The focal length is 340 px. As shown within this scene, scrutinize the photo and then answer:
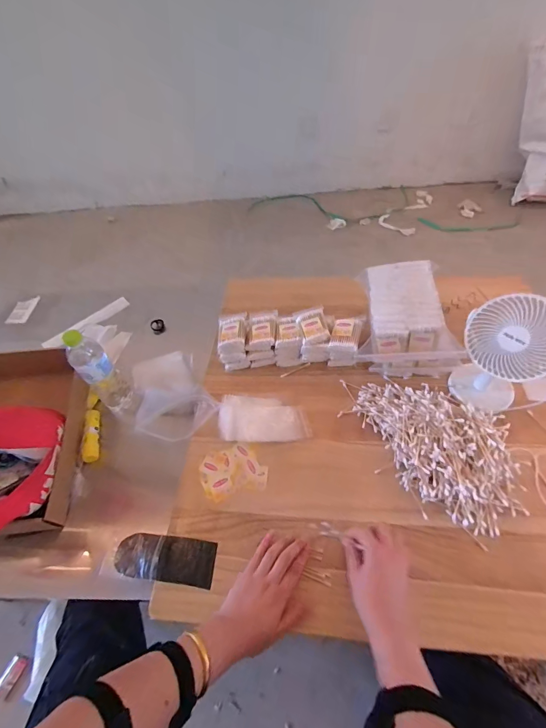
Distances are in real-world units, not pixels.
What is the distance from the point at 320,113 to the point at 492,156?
3.540 ft

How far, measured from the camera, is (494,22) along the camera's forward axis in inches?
65.30

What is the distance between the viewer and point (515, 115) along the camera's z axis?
1860 millimetres

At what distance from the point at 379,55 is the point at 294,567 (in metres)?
2.575

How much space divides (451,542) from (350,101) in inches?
97.25

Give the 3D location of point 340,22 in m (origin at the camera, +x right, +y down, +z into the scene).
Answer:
(0.361, -1.822, 1.804)

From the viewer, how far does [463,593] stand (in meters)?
0.495

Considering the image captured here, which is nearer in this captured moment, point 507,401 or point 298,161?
point 507,401

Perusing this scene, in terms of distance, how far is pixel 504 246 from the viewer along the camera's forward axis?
5.776 feet

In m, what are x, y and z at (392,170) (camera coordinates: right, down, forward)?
(0.806, -1.297, 2.272)

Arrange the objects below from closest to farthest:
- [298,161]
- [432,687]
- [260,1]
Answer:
[432,687]
[260,1]
[298,161]

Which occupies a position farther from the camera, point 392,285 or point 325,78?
point 325,78

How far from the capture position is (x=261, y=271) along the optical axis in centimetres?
189.0

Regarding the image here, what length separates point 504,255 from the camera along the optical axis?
5.669 ft

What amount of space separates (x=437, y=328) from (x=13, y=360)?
1.000m

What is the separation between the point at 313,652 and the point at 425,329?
2.780 feet

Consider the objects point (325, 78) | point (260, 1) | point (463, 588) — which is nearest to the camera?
point (463, 588)

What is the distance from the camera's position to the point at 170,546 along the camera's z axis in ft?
1.836

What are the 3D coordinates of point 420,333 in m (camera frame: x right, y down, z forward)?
(0.262, -0.055, 0.600)

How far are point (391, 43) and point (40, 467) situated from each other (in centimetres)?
252.5

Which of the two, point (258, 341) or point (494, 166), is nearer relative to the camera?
point (258, 341)

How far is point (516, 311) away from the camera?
0.535 metres

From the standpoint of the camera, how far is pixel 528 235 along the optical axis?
177.3 centimetres
